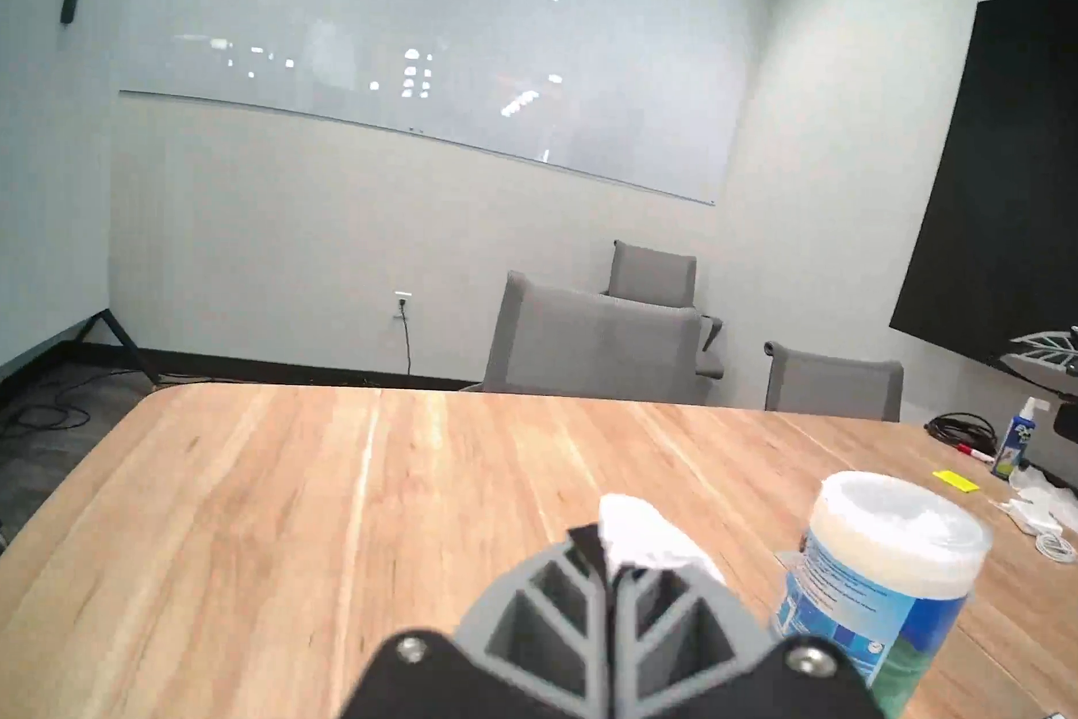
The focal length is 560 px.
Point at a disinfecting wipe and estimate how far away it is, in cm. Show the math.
Location: (894, 554)
Opposite edges: (805, 544), (949, 629)
Apparent size = √((949 − 805)² + (629 − 544)²) = 167 px
Physical size ≈ 9.6 cm
Depth = focal length × physical size / apparent size = 560 × 9.6 / 167 = 32.2 cm
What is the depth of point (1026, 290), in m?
1.215
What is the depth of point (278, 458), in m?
0.622
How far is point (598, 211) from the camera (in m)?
2.728
